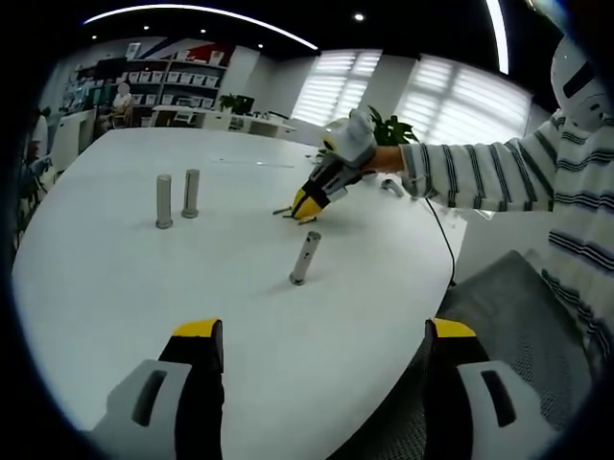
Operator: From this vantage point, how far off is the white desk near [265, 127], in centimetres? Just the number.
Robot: 326.6
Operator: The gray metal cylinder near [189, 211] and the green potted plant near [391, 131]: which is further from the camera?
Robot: green potted plant
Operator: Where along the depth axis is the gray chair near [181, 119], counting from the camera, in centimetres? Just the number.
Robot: 308.3
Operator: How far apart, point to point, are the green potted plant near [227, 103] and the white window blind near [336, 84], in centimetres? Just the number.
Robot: 192.6
